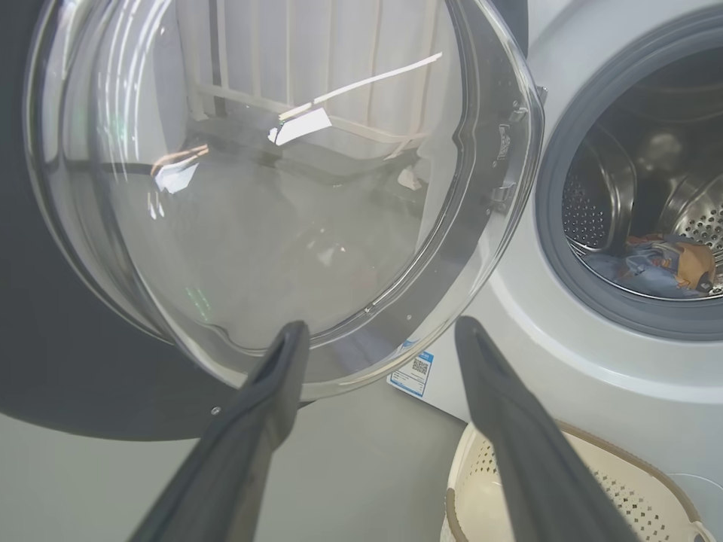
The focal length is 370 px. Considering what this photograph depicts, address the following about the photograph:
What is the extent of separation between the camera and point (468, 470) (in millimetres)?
509

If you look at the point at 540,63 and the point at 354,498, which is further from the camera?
the point at 354,498

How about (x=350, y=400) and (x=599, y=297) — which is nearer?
(x=599, y=297)

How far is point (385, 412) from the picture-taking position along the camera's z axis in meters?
0.64

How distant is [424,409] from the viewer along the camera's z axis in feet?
2.13

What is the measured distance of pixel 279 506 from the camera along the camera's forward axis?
49.9 centimetres

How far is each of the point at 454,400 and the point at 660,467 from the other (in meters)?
0.29

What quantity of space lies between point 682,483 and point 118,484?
2.424 ft

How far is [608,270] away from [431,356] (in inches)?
11.31

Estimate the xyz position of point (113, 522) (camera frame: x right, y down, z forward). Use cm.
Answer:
(-29.7, 30.1, 45.4)

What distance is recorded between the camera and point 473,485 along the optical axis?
1.752ft

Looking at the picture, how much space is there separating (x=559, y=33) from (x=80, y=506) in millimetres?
747

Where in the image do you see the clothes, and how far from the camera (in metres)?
[660, 263], 0.468 metres

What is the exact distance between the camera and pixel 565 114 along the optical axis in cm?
35.1

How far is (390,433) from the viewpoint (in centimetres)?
60.3

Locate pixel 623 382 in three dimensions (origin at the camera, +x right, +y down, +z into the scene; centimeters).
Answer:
(33.1, 14.2, 43.5)

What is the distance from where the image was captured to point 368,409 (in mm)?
641
